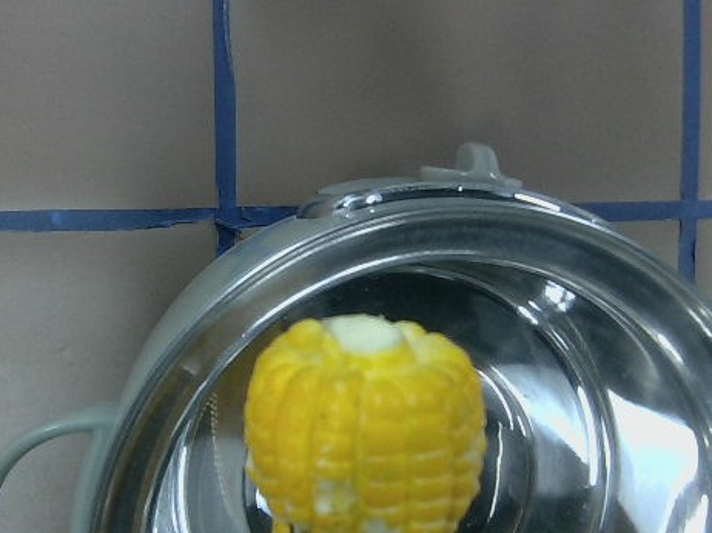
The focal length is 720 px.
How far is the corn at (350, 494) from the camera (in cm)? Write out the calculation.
Actual size ≈ 4.2 cm
Opposite edges: (262, 494), (475, 494)
Size in the image = 475 − 262 = 213 px
Depth = focal length × actual size / size in the image = 720 × 4.2 / 213 = 14.2 cm
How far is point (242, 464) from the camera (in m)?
0.285
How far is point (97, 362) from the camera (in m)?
0.342
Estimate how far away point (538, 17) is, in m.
0.349
